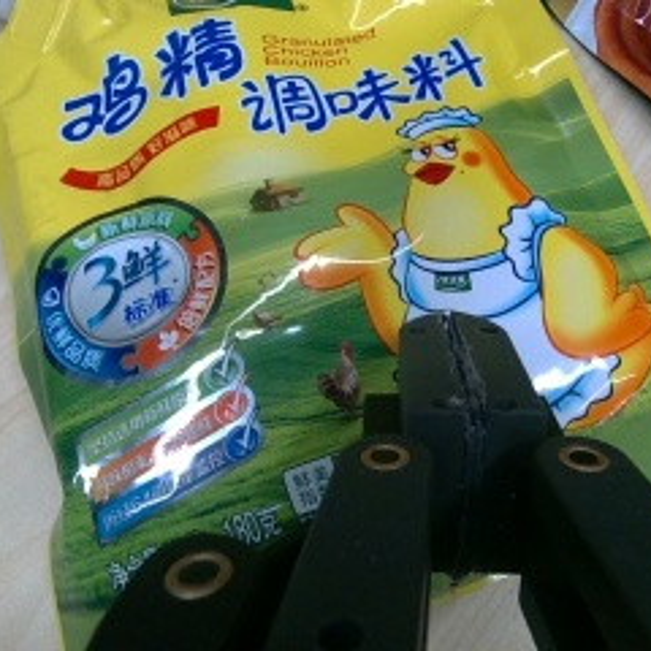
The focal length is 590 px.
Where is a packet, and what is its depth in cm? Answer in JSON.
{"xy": [286, 174], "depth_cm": 12.7}
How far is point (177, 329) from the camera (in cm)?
11.5
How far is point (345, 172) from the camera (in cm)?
12.9
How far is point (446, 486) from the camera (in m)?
0.08
